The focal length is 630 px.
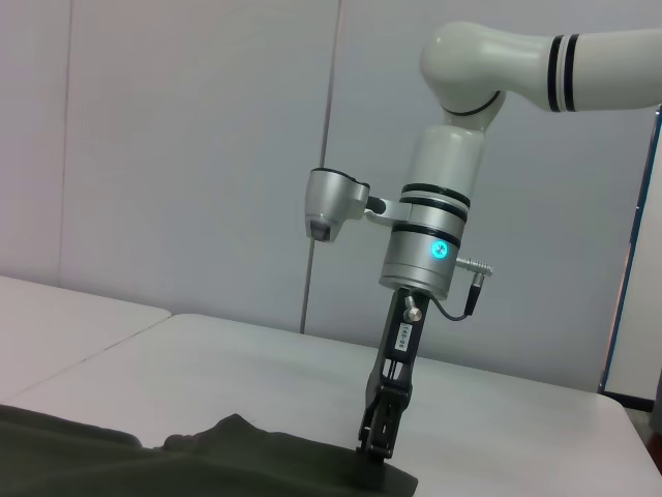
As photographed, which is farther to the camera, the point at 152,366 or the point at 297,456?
the point at 152,366

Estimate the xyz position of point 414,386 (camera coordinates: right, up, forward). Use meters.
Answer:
(0.101, -0.151, 0.709)

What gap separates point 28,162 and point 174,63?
265mm

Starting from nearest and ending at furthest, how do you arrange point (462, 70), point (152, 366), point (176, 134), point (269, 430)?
point (462, 70) → point (269, 430) → point (152, 366) → point (176, 134)

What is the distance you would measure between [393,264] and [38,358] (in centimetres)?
41.2

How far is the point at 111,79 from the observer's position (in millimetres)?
858

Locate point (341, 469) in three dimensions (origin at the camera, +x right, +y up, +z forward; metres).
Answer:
(0.014, -0.169, 0.494)

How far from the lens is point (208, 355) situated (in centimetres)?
73.0

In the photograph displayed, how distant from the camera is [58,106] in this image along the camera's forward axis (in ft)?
2.89

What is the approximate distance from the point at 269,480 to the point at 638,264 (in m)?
2.19

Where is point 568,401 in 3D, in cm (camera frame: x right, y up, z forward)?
(27.7, -16.9, 72.3)

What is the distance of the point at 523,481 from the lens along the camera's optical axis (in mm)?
530

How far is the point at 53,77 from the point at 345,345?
54.3 cm

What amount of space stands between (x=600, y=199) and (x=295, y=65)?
0.40 metres

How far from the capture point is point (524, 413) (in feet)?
2.20

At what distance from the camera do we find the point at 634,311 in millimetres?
2334

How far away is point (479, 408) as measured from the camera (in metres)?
0.67

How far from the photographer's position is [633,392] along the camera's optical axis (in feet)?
7.91

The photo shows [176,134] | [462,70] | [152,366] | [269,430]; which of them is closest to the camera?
[462,70]

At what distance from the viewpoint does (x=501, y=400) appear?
2.295ft

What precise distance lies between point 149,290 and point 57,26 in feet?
1.24

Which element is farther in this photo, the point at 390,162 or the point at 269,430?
the point at 390,162

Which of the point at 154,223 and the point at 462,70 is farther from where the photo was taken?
the point at 154,223
